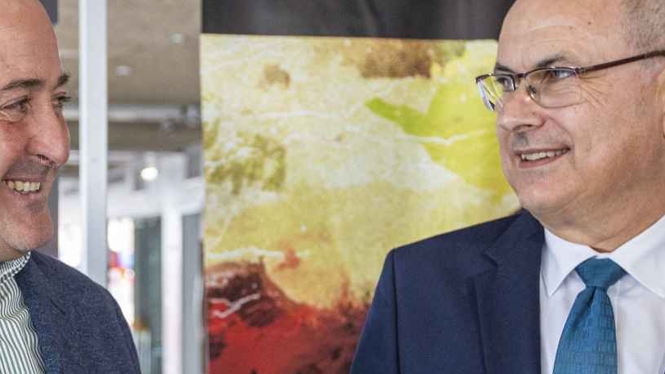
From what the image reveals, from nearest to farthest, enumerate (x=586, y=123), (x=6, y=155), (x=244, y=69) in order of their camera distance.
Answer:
(x=6, y=155)
(x=586, y=123)
(x=244, y=69)

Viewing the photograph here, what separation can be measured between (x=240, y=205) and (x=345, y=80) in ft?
1.59

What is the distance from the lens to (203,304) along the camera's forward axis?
10.9ft

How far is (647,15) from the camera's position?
6.52 feet

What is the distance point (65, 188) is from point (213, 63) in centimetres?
55

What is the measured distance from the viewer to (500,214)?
139 inches

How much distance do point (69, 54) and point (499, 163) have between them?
9.69ft

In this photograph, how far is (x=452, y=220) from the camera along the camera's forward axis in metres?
3.50

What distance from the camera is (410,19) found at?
11.5 ft

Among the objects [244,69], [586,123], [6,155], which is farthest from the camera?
[244,69]

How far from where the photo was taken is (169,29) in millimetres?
6415

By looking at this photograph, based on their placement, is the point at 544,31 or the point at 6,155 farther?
the point at 544,31

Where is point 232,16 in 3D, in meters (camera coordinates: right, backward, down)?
(-0.28, -3.30, -0.48)

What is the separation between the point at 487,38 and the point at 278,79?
672mm

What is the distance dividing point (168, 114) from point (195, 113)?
0.97 ft

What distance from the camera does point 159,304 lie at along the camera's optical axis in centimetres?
1133

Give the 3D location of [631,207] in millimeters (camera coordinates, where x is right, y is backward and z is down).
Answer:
(491, -1964, 35)

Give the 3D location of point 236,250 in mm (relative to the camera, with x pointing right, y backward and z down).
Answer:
(-273, -3302, 179)

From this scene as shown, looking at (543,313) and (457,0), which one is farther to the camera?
(457,0)

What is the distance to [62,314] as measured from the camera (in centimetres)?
179

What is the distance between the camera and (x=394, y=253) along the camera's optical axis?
2.05 m

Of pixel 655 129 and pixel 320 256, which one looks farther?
pixel 320 256

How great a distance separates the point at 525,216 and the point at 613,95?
0.25 m
